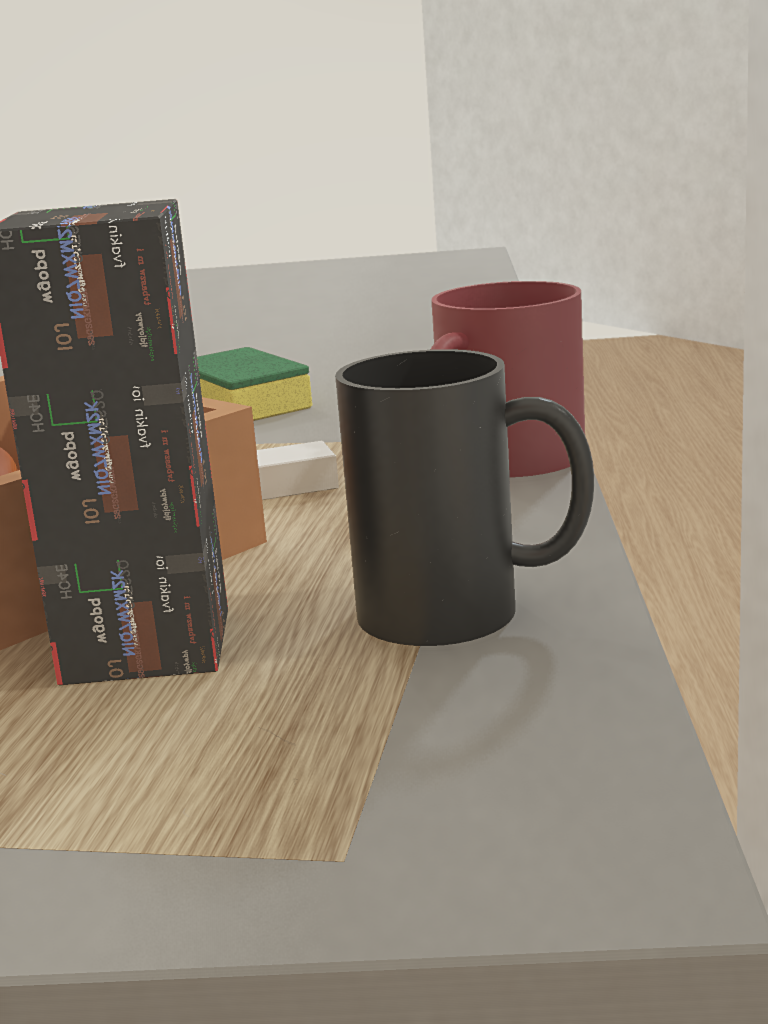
- I'd like to know the width of the mug at (442, 493). In m, please. Tell me briefly.
- 0.107 m
- Looking at this photo, what's the depth of the box at (112, 439)? In m, please. Tell me briefly.
- 0.529 m from the camera.
